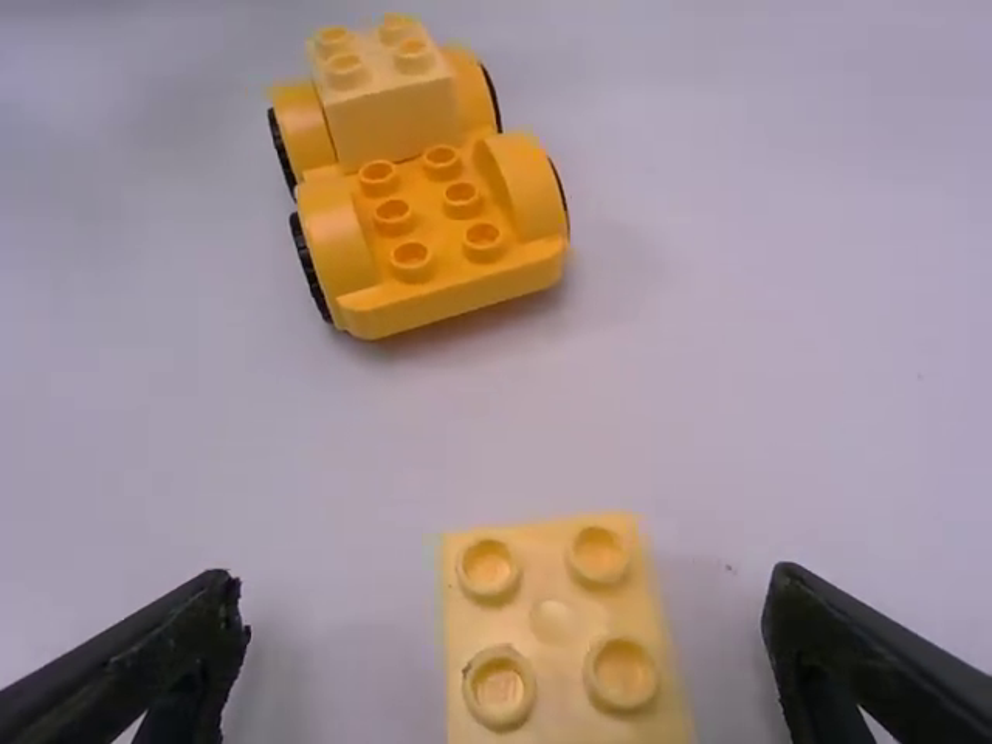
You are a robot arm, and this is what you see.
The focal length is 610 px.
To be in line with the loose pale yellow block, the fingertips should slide 0.8 cm right.
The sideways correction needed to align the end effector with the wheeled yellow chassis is 1.6 cm left.
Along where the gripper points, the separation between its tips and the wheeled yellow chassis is 7.5 cm.
